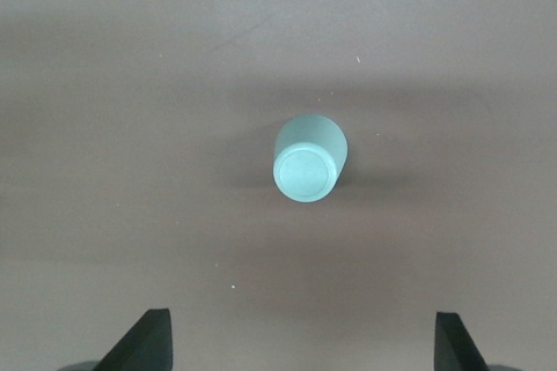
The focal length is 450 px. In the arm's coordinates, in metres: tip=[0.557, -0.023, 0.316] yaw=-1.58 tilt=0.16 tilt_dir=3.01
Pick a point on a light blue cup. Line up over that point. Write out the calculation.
Light blue cup: pixel (309, 143)
Where the gripper would land: (327, 155)
Error right in the image ≈ -0.015 m
Error up in the image ≈ 0.009 m
Image right, in the arm's axes = (cos(yaw), sin(yaw)) = (cos(-1.58), sin(-1.58)) = (-0.009, -1.000)
Image up, in the arm's axes = (-sin(yaw), cos(yaw)) = (1.000, -0.009)
Move = error right · image right + error up · image up = -0.015 · (-0.009, -1.000) + 0.009 · (1.000, -0.009) = (0.009, 0.015) m
Goal = tip + move = (0.557, -0.023) + (0.009, 0.015) = (0.566, -0.008) m
Distance to move = √(0.009² + 0.015²) = 0.017 m
Already lined up (within 0.02 m)? 0.017 < 0.02, so yes
